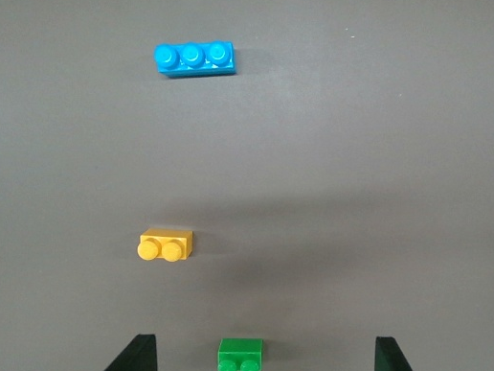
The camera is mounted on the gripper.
> Where is the block at (213, 58) left-right relative to the gripper fingers, and how far?
A: right 9 cm B: left 9 cm
B
> Where is the green two-stud brick at (237, 354) left-right relative to the gripper fingers, and how far?
A: left 7 cm B: right 7 cm
A
> 80 cm forward along the gripper axis — would that still leave it short of the green two-stud brick at (237, 354)?
A: Yes B: No
B
> Still short of the block at (213, 58) after the jaws advance 40 cm straight ahead?
A: Yes B: No
B
> Per the end effector's camera, does it need to go up or down to point at the green two-stud brick at (237, 354)?
A: up B: down
B
